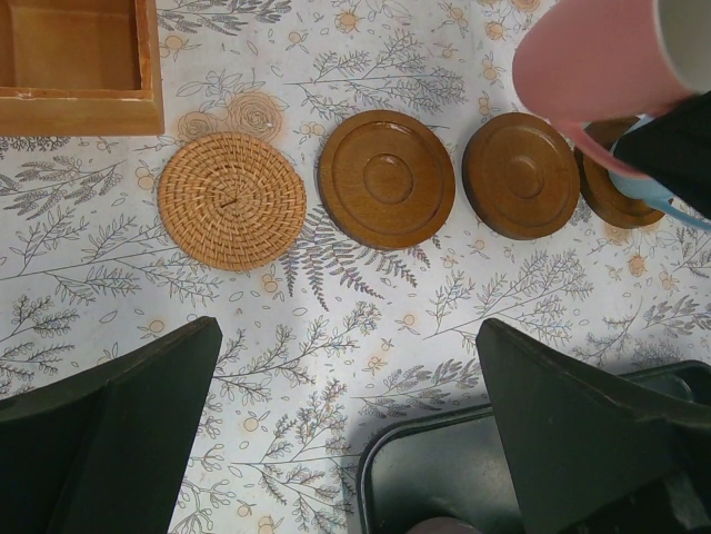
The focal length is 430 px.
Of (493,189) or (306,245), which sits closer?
(306,245)

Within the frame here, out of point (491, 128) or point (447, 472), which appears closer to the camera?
point (447, 472)

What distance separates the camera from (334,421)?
0.30 metres

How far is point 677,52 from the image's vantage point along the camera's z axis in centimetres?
23.4

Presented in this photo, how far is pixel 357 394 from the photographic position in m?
0.31

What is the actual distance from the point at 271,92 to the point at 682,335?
0.42 metres

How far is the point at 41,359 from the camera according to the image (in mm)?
260

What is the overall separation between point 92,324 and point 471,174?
29.3 cm

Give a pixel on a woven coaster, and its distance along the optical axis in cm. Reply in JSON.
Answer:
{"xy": [231, 200], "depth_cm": 29.9}

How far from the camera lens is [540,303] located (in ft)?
1.19

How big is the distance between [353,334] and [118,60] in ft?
0.82

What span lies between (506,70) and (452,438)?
31.9cm

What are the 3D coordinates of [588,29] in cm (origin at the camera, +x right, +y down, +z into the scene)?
(11.7, -12.4, 21.8)

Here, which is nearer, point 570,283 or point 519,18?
point 570,283

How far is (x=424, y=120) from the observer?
0.36m

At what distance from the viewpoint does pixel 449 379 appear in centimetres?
33.1

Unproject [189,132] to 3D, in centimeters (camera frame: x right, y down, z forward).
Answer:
(-11.9, -9.9, 30.3)

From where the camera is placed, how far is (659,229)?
0.41 meters
